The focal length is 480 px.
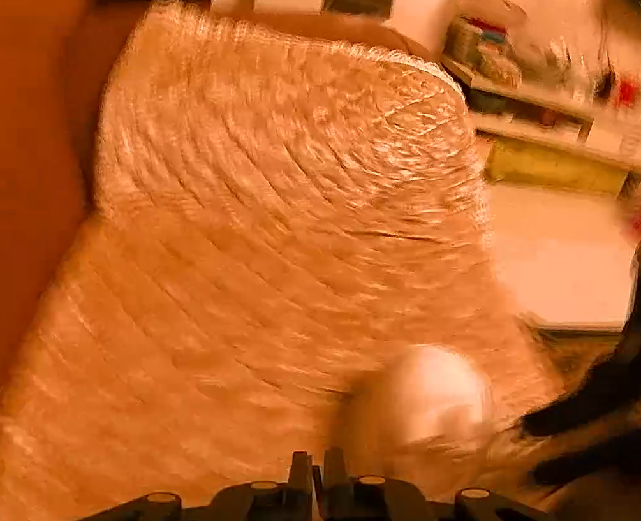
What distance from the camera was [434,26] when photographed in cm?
158.4

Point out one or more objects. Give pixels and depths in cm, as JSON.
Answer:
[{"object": "shelf", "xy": [555, 115], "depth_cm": 158.5}, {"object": "shoe", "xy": [434, 395], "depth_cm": 29.2}]

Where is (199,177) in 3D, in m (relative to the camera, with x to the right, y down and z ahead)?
(-0.148, -0.106, 0.573)

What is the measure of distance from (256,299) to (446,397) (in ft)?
0.70

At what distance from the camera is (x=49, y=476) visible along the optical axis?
27.3 cm

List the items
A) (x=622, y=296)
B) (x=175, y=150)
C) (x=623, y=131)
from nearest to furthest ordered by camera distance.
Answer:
1. (x=175, y=150)
2. (x=622, y=296)
3. (x=623, y=131)

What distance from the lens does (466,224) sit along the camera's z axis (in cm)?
60.1

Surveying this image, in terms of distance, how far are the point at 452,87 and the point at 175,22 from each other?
15.95 inches

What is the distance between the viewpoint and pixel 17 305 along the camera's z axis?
1.252ft

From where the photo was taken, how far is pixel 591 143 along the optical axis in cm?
160.5

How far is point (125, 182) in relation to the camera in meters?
0.56

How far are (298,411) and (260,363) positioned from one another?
0.06 meters

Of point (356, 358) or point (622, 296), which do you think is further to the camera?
point (622, 296)

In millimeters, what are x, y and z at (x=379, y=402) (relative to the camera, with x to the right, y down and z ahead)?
(40, 95, 307)

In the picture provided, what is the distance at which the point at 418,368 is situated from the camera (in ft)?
1.04

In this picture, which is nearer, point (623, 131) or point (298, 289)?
point (298, 289)

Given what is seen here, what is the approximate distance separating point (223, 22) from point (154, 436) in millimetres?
550

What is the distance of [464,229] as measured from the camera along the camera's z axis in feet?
1.93
